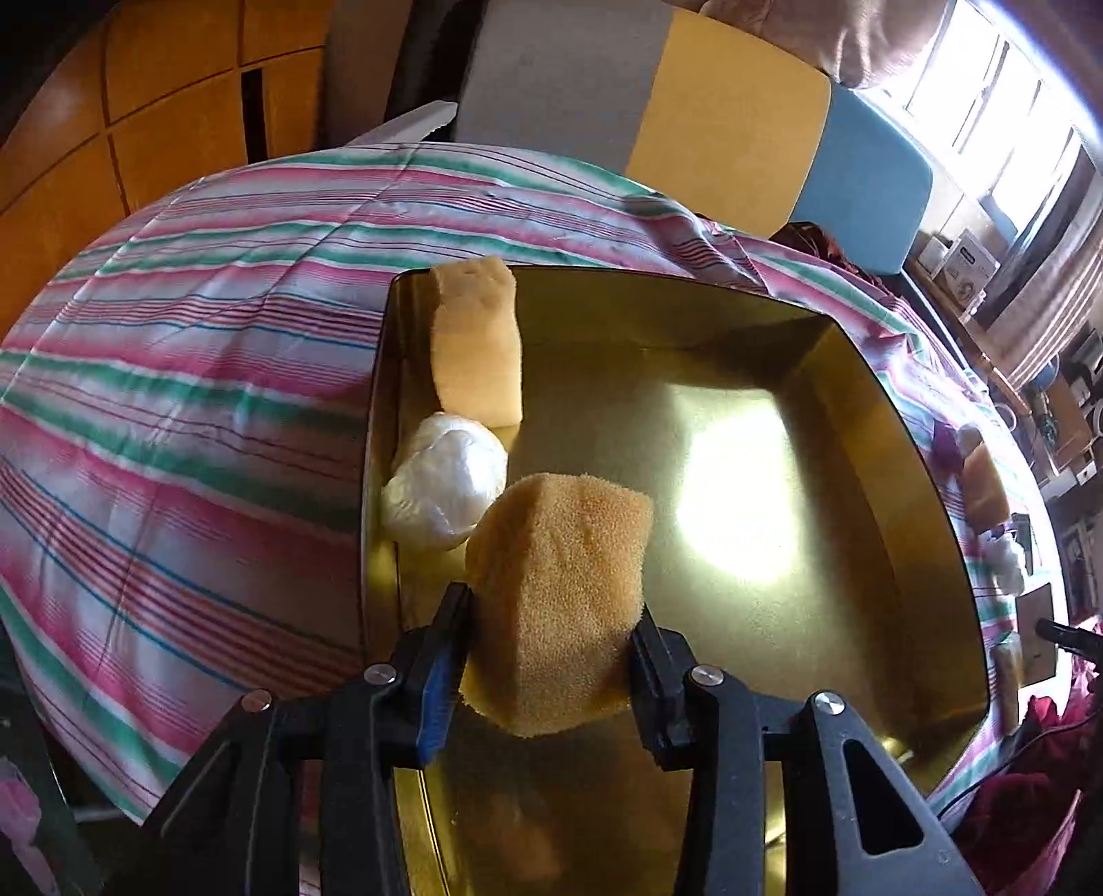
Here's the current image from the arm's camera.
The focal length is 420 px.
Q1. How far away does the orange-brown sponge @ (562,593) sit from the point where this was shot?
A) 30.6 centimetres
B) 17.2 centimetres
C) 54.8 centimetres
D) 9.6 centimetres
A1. D

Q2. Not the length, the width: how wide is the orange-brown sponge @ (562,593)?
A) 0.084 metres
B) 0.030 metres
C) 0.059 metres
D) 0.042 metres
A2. D

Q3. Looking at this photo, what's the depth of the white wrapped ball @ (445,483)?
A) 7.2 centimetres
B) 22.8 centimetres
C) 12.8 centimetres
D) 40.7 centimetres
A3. C

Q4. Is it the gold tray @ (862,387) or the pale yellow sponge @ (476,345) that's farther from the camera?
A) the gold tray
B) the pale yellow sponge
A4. A

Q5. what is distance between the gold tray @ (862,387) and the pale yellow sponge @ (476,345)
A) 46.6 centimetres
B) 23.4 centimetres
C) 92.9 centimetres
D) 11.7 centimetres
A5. B

